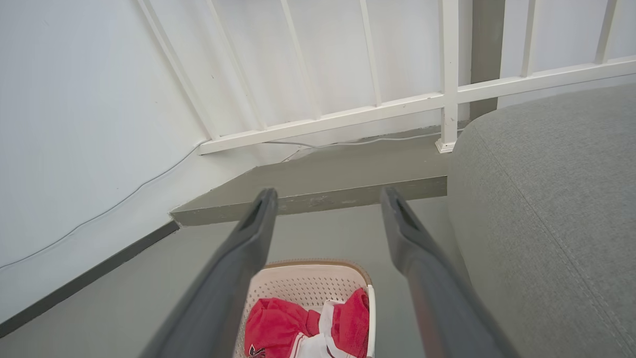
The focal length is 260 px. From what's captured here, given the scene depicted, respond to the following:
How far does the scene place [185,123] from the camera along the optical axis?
0.889 m

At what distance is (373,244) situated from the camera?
2.222 ft

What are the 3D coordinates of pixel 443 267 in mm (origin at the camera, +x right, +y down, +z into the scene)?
(36, 25, 72)

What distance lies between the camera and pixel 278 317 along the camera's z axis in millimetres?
486

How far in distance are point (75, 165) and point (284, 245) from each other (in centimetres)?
67.3

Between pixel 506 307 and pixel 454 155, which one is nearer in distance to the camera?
pixel 506 307

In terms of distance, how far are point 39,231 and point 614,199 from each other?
1252 millimetres

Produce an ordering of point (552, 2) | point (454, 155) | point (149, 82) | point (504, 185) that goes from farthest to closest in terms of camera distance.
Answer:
point (149, 82) > point (552, 2) > point (454, 155) > point (504, 185)

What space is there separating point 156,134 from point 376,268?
799 millimetres

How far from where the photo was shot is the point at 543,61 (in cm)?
69.2

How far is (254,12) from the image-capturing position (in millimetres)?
879

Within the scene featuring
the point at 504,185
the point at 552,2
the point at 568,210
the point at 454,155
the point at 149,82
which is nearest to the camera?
the point at 568,210

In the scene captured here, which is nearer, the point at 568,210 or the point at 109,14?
the point at 568,210

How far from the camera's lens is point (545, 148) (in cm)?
31.4

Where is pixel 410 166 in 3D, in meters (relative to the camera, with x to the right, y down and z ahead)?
(0.287, -0.038, 0.794)

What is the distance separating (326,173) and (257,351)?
0.559 meters

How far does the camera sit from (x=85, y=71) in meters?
0.698

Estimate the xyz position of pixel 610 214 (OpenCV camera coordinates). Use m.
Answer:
(0.264, 0.033, 0.220)

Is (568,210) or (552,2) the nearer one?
(568,210)

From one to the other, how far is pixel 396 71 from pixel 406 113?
261 mm

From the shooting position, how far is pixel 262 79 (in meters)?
0.985

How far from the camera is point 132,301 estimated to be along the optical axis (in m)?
0.749

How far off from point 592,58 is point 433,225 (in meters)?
0.650
